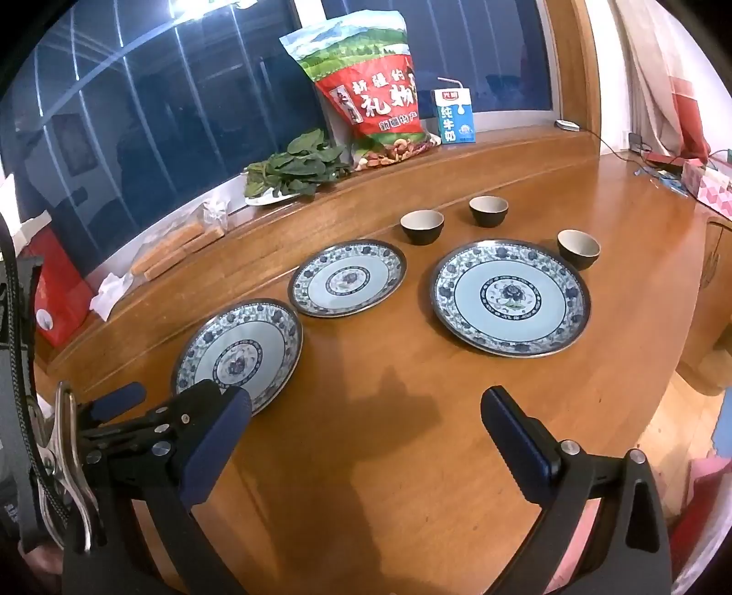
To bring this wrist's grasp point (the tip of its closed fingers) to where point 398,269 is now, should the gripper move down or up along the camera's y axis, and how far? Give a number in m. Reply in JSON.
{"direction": "up", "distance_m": 0.081}

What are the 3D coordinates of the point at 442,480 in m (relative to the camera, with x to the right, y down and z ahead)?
(0.054, 0.123, 0.167)

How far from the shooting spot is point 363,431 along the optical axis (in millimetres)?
209

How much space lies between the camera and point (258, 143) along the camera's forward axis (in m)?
0.394

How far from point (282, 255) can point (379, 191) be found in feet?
0.550

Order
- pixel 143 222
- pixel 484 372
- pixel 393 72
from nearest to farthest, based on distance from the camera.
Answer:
pixel 484 372, pixel 393 72, pixel 143 222

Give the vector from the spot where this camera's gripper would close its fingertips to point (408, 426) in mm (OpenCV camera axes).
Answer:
(32, 57, 75)

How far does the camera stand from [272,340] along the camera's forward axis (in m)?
0.299

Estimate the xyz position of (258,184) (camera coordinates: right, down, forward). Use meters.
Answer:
(-0.155, -0.175, 0.355)

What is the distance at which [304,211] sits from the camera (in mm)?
356

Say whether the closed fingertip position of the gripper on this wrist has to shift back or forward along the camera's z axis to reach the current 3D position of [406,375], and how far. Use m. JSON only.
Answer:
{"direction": "forward", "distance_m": 0.110}

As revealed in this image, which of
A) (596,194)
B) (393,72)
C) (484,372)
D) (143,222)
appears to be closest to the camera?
(484,372)

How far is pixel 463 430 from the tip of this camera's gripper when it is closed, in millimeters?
112

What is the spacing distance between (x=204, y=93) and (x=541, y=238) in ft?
1.876

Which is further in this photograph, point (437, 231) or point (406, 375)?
point (437, 231)

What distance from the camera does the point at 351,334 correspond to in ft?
0.945

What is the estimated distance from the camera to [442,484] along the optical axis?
0.165 meters

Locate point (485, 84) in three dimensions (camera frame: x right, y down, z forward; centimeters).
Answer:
(26.8, -50.2, 44.4)

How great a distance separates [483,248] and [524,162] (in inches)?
13.03

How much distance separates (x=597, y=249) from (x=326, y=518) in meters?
0.395

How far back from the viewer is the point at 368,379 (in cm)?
24.5

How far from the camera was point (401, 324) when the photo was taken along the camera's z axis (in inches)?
11.14

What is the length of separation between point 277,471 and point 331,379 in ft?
0.320

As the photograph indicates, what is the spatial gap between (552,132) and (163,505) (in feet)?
2.742

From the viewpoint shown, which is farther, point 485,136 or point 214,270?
point 485,136

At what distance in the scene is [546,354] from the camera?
0.196 meters

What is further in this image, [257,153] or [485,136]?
[485,136]
